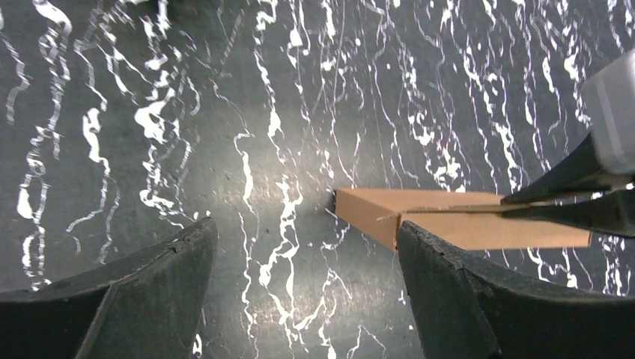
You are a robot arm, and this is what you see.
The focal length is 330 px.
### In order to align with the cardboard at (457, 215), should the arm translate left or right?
right

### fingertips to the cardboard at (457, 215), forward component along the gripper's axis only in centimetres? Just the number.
5.6

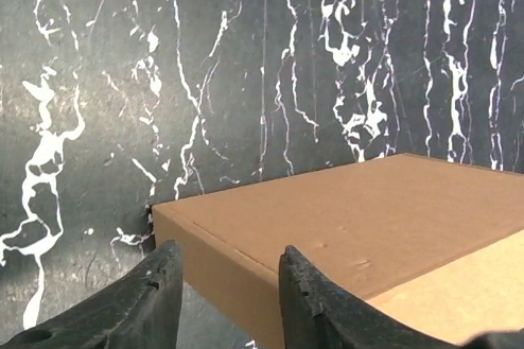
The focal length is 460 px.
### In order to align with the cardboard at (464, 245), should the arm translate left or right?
right

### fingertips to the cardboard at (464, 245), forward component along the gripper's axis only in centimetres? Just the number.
1.7

